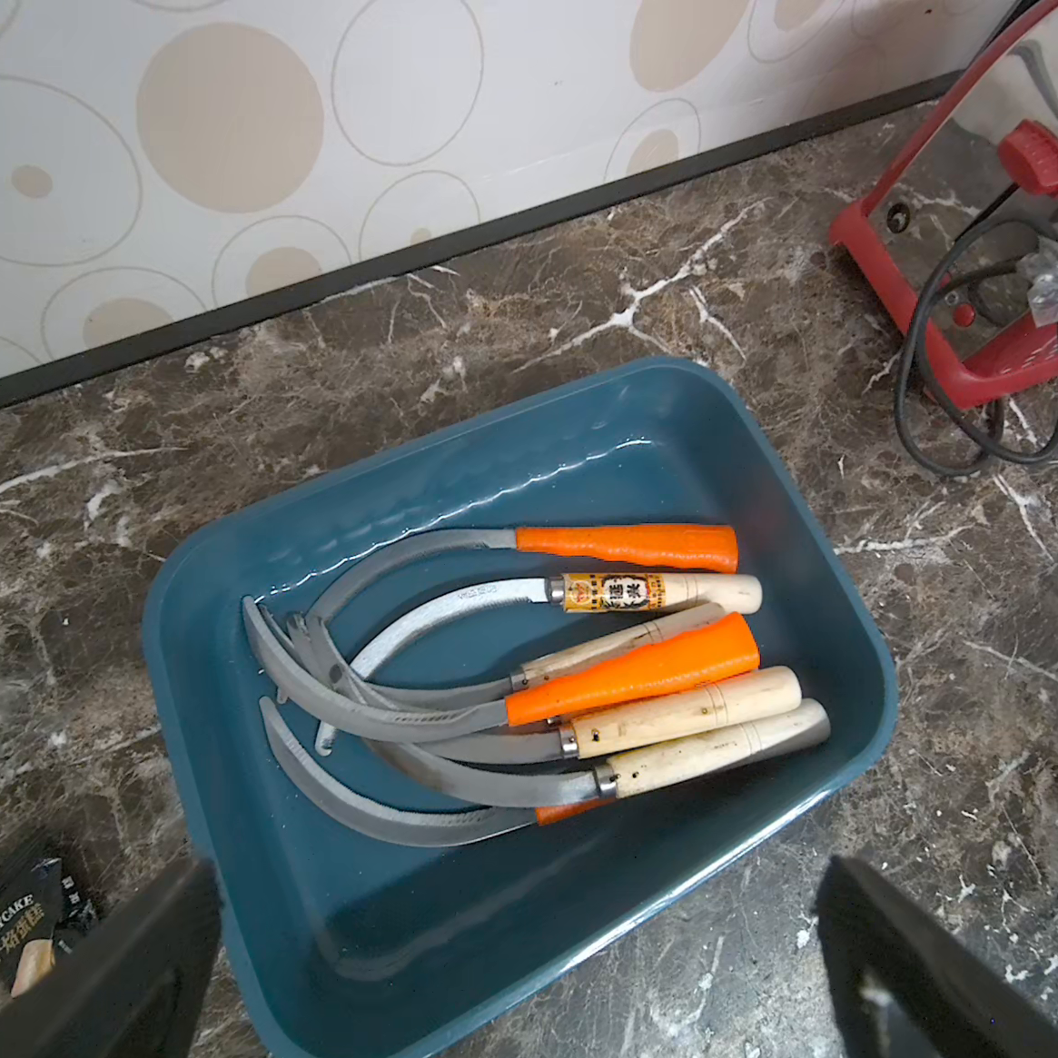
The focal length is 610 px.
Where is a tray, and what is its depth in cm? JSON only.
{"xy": [385, 944], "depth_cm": 31.7}
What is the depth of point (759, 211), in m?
0.524
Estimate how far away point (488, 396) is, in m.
0.434
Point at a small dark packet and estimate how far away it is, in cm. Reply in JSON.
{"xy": [34, 914], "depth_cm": 29.1}
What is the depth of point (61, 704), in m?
0.338
